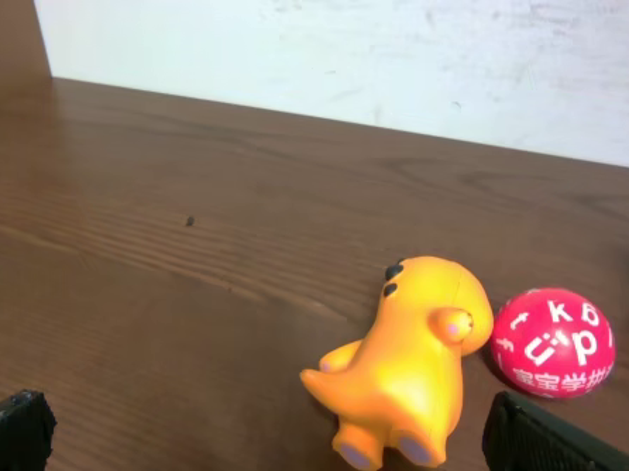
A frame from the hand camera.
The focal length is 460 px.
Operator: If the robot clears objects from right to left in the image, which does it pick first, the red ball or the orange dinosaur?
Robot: The red ball.
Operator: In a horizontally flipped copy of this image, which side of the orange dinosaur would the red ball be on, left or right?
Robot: Left.
